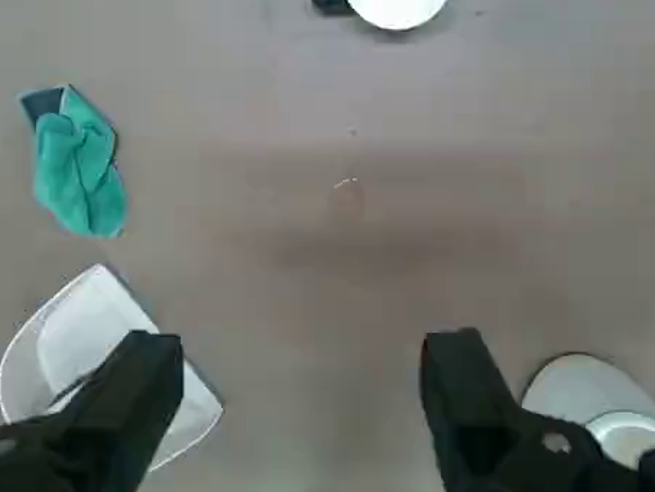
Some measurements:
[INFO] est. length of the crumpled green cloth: 15.6 centimeters
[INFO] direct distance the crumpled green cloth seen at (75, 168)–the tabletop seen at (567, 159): 50.6 centimeters
